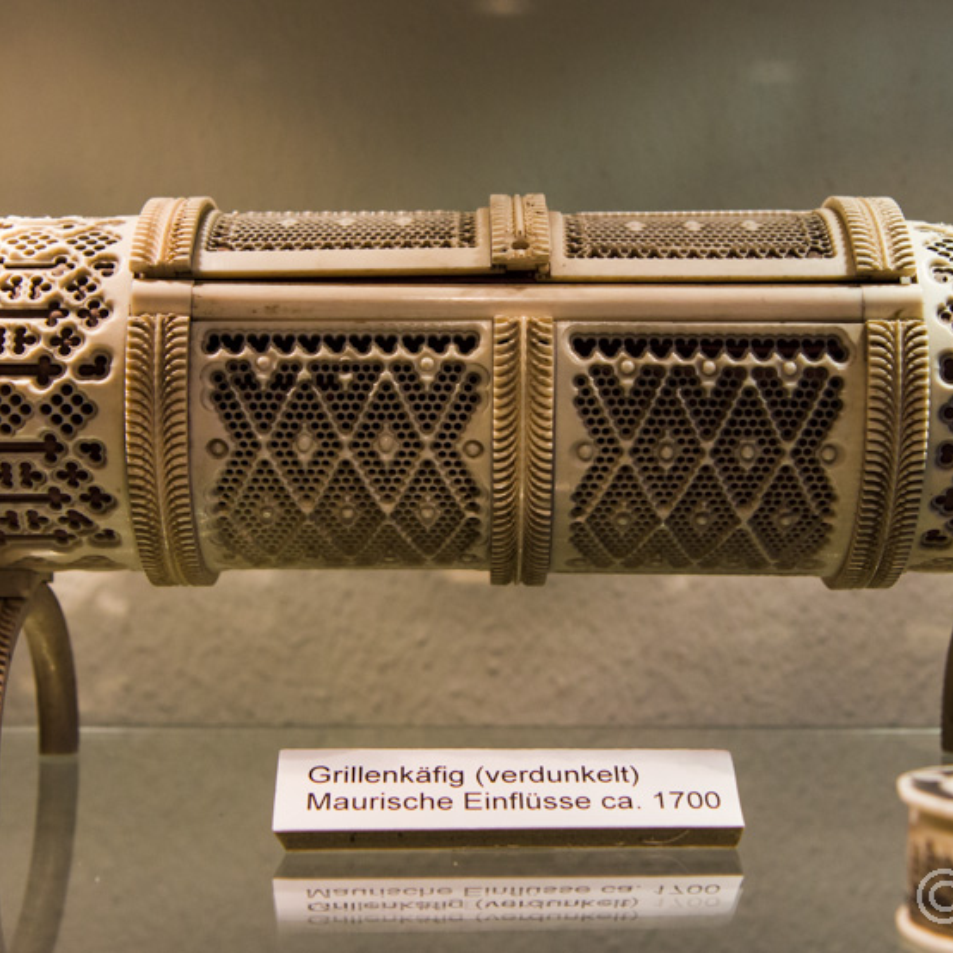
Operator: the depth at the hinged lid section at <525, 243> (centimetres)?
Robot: The depth is 26.4cm.
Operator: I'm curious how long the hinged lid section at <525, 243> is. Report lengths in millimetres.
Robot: 106mm.
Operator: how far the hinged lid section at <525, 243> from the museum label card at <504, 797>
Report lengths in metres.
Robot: About 0.075m.
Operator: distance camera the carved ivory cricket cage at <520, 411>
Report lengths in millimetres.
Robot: Estimated at 263mm.
